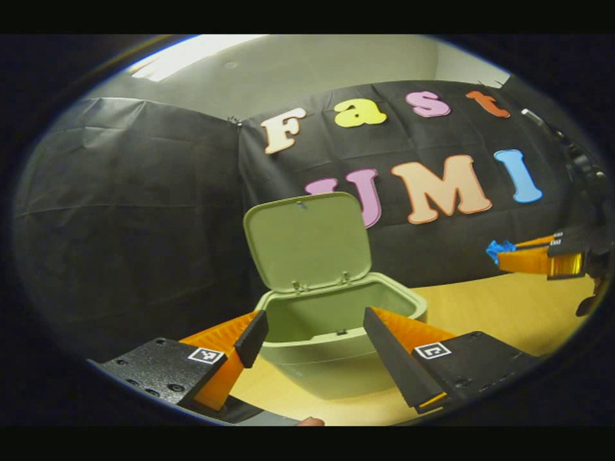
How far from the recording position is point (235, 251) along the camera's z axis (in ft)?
2.993

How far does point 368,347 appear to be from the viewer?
181mm

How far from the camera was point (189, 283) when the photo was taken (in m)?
0.655

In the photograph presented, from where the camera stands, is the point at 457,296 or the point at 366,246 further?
the point at 457,296

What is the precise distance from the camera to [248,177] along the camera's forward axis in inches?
41.20

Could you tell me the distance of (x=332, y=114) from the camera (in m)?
0.821

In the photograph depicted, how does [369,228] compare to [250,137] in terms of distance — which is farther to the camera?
[250,137]

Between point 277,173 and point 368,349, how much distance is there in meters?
0.933

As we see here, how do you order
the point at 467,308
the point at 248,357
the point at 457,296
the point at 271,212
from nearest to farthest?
1. the point at 248,357
2. the point at 271,212
3. the point at 467,308
4. the point at 457,296

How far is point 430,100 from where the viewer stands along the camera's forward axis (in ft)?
2.002

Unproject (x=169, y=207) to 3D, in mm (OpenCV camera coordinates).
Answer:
(-528, -103, 639)

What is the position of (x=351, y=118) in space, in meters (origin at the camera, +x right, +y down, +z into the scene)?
(0.197, -0.585, 0.784)

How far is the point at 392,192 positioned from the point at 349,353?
27.19 inches

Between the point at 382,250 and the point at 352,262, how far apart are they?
0.487m

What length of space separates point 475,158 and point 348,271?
2.459ft

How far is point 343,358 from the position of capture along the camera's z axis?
18.7cm

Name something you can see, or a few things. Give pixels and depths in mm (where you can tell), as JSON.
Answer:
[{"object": "wooden desk", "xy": [492, 307]}, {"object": "paper", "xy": [499, 248]}, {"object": "pale green bin", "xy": [345, 358], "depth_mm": 187}]

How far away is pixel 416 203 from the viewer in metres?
0.686
